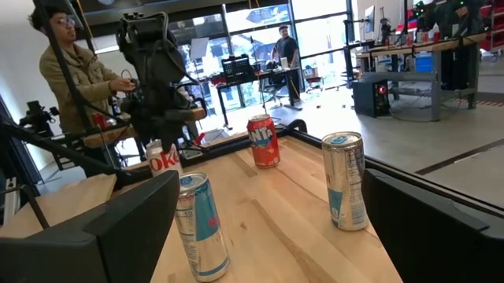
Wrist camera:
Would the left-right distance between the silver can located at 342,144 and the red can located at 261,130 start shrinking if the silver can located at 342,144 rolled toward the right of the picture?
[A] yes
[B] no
[B] no
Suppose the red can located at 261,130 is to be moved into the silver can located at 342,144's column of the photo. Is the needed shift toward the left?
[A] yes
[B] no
[B] no
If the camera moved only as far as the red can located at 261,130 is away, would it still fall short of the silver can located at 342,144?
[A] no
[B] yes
[A] no
